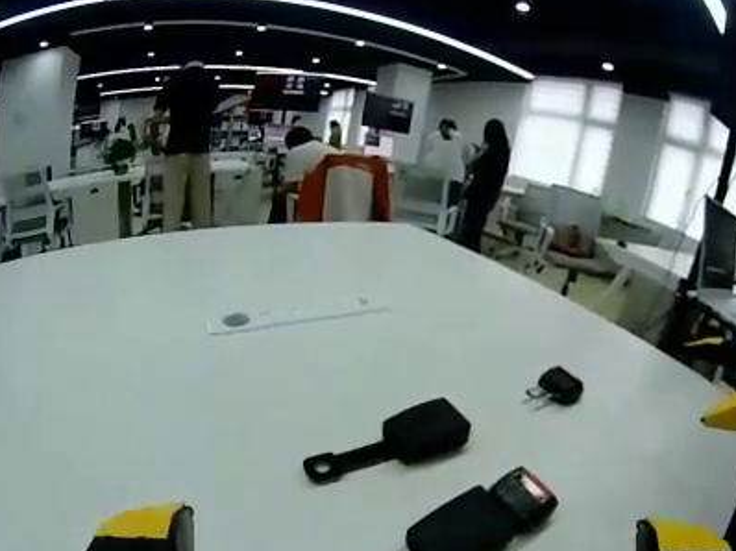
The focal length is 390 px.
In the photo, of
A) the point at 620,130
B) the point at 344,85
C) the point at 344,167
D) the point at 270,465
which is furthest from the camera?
the point at 344,85

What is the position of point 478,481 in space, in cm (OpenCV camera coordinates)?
(9.7, 18.3, 30.7)

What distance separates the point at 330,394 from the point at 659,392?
19.86 inches

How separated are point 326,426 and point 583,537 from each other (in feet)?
0.869

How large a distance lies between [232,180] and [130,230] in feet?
3.234

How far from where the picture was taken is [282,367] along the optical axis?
458mm

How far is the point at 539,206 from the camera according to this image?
4148mm

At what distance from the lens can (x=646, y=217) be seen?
3.888m

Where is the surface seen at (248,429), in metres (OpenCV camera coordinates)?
(-0.118, 0.144, 0.346)

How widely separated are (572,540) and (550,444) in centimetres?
13.1

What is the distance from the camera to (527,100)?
17.571ft

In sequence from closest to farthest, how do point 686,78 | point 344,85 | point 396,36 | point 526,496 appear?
point 526,496, point 686,78, point 396,36, point 344,85

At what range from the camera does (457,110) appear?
6.465 metres

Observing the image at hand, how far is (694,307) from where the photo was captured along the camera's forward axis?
68.1 centimetres

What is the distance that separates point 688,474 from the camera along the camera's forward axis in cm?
30.2

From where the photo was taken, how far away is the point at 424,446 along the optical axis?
32.0 centimetres

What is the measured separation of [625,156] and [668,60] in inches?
58.58

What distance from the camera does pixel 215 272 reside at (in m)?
0.749

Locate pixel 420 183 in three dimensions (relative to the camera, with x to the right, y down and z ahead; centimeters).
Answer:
(54.2, -98.5, 410.4)

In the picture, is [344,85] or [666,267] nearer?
[666,267]

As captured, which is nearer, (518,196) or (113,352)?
(113,352)

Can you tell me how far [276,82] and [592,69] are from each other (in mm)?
4058

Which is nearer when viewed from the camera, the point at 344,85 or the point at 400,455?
the point at 400,455
